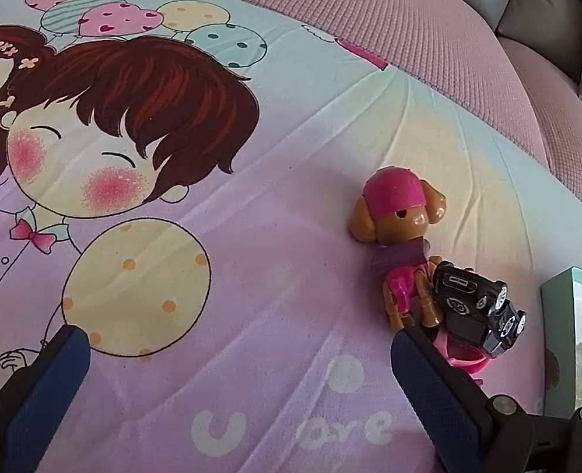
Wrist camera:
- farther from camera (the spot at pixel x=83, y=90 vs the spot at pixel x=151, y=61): The spot at pixel x=151, y=61.
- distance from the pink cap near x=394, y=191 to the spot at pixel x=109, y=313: 0.137 metres.
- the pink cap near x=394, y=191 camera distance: 0.163 metres.
